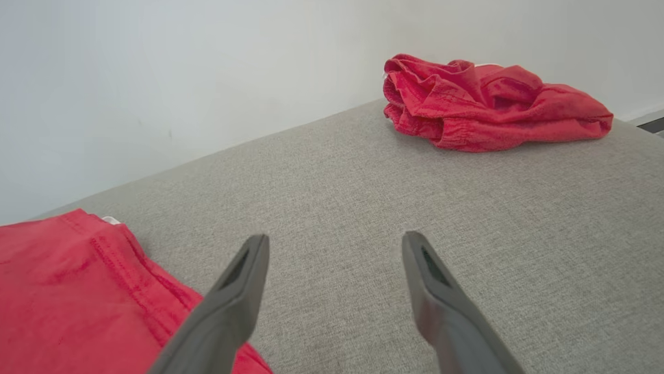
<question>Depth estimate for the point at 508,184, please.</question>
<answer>approx. 23.6 centimetres</answer>
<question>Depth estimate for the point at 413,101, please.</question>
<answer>approx. 28.8 centimetres</answer>
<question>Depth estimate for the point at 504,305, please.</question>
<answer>approx. 16.1 centimetres</answer>
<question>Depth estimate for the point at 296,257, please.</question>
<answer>approx. 22.2 centimetres</answer>
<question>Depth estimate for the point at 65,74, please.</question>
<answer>approx. 52.8 centimetres</answer>
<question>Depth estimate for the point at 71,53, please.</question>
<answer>approx. 51.9 centimetres</answer>
